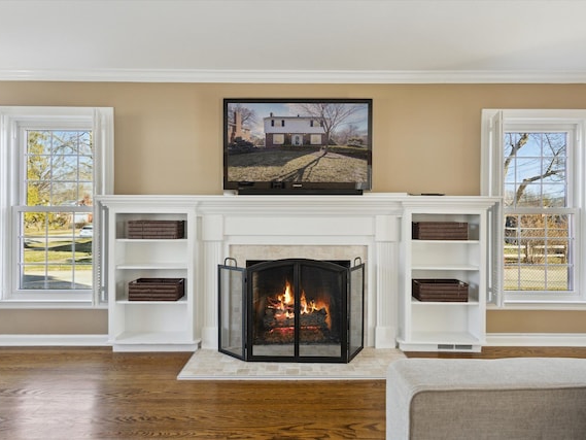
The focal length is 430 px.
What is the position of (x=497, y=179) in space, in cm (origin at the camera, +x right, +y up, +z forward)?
(173, 34, 358)

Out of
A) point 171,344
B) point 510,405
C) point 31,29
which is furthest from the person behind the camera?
point 171,344

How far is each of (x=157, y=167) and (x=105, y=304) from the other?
4.11ft

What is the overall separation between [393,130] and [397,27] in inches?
42.3

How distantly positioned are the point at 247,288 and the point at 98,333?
154cm

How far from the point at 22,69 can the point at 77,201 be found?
3.92 ft

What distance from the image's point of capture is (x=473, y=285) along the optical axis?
11.9ft

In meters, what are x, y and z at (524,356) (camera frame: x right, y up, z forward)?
(1.89, -1.11, 3.46)

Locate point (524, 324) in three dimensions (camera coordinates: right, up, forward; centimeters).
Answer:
(206, -92, 377)

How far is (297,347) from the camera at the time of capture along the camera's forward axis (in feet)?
10.7

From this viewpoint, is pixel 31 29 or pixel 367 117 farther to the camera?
pixel 367 117

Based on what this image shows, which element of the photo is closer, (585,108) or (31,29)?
(31,29)

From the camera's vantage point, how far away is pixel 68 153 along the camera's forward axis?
3855 mm

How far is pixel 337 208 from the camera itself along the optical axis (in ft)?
11.6

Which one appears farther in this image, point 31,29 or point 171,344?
point 171,344

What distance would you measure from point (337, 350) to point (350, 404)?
0.64 metres

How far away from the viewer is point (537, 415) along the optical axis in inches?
47.9

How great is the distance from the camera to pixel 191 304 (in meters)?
3.52

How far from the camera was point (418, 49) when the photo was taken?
3.22 metres

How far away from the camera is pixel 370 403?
2.64 meters

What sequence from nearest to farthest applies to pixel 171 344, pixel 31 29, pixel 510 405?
1. pixel 510 405
2. pixel 31 29
3. pixel 171 344

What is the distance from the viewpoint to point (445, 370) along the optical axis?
134 centimetres

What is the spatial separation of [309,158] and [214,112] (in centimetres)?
94
